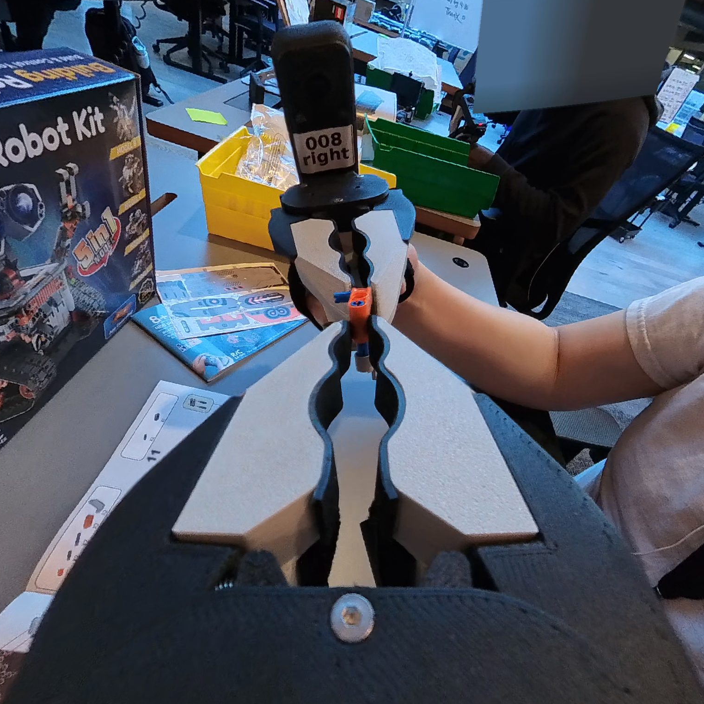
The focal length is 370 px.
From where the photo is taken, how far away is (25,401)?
304 mm

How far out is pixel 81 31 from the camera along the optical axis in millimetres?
3408

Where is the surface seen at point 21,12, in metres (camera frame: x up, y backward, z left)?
(1.651, -1.890, 1.590)

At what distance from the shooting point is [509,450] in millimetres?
78

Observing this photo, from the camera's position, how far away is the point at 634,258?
328.9 centimetres

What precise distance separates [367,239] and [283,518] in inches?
6.66

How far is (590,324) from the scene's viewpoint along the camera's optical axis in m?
0.381

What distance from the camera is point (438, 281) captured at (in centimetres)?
35.8

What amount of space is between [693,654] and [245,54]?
18.986 ft

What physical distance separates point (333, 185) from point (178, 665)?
0.865 ft

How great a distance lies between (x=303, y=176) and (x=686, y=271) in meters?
4.408

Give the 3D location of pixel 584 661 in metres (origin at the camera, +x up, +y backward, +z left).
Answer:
(-0.038, -0.044, -0.029)

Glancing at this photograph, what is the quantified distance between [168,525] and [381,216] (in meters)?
0.201

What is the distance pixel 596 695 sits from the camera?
0.042m

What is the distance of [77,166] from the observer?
0.909 feet

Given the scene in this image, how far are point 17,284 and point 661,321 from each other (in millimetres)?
520

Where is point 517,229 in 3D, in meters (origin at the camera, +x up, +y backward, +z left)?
(0.338, -1.007, -0.457)

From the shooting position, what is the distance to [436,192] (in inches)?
32.01
